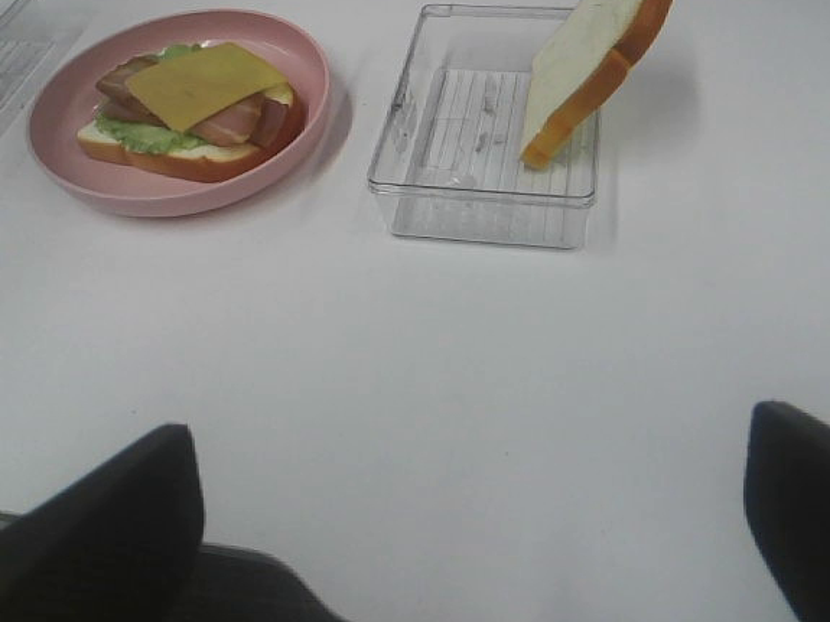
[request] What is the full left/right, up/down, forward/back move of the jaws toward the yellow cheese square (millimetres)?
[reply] Left by 176 millimetres, up by 16 millimetres, forward by 410 millimetres.
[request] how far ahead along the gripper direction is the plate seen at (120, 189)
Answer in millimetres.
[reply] 372 millimetres.
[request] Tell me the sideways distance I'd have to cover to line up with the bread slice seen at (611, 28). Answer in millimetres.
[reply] Right by 92 millimetres.
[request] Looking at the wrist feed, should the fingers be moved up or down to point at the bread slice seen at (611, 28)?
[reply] Up.
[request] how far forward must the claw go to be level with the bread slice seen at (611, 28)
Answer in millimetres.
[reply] 334 millimetres.
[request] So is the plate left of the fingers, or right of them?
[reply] Left.
